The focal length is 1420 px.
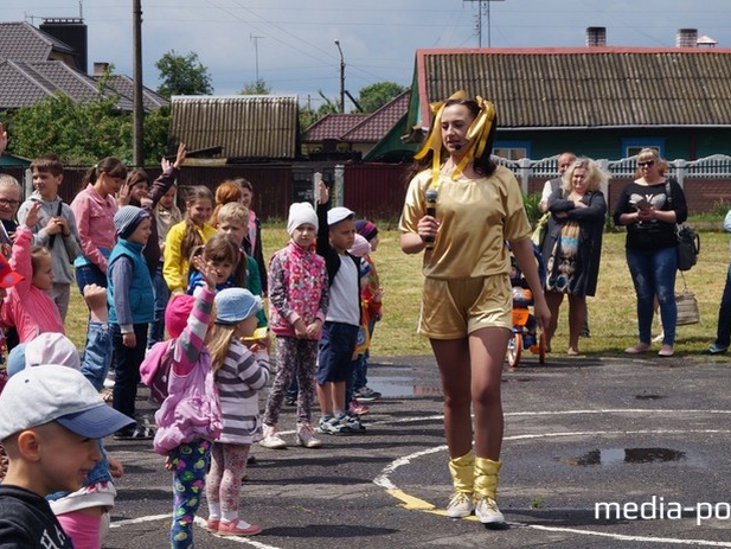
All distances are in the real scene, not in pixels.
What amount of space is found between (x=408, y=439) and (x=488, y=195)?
3199 mm

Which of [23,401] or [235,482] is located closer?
[23,401]

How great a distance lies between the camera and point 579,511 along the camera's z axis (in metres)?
8.05

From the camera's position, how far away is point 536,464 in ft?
31.3

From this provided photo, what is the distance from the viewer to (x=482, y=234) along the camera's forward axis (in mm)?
7907

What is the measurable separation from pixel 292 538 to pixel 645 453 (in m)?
3.31

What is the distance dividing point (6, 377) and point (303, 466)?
2.71m

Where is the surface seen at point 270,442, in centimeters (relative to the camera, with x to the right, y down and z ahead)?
(-68, 120, 1016)

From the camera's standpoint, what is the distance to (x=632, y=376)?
46.0 feet

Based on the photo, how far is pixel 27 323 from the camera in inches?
309

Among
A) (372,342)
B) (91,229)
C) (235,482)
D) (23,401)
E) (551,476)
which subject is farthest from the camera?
(372,342)

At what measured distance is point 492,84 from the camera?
4427 centimetres

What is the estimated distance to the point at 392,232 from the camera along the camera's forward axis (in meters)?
34.6

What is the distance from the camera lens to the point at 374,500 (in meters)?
8.37

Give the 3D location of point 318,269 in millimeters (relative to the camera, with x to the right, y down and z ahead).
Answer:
(-346, -35, 10395)

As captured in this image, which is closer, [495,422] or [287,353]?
[495,422]

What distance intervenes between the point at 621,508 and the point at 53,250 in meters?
5.47

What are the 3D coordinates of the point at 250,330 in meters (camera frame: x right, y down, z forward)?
(-0.62, 0.30, 7.64)

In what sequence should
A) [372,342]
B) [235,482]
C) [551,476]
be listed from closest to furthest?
1. [235,482]
2. [551,476]
3. [372,342]

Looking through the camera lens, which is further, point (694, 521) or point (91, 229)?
point (91, 229)

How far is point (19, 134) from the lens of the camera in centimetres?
5007

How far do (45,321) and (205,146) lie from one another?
41426mm

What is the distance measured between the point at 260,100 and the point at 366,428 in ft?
131
